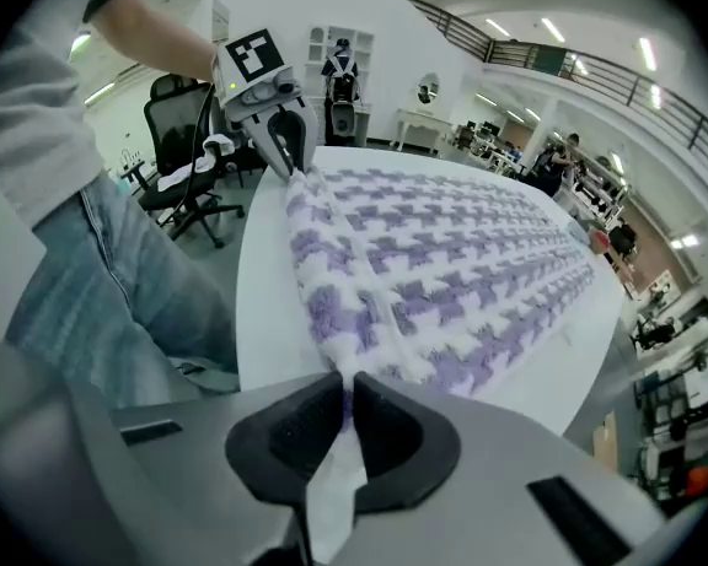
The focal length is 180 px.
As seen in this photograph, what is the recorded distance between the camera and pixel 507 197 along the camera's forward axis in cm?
29.2

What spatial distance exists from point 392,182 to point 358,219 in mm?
108

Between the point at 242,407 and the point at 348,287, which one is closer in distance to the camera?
the point at 242,407

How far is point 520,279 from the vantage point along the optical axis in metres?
0.156

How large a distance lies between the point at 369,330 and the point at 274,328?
66mm

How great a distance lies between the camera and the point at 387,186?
23.0cm

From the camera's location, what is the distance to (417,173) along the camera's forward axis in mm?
273

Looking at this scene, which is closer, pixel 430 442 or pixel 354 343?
pixel 430 442

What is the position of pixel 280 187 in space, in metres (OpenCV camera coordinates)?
(-0.090, -0.121, 0.209)

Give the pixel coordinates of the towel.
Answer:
(434,252)

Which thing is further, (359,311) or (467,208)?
(467,208)

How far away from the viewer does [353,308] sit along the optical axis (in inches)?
4.82

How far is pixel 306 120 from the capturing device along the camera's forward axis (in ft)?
0.665

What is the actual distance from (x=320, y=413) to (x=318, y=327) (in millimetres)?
52

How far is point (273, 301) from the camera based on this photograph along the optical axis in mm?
131

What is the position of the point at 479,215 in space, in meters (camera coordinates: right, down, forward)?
(0.174, -0.093, 0.223)

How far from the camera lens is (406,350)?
120mm

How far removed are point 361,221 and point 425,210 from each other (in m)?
0.087
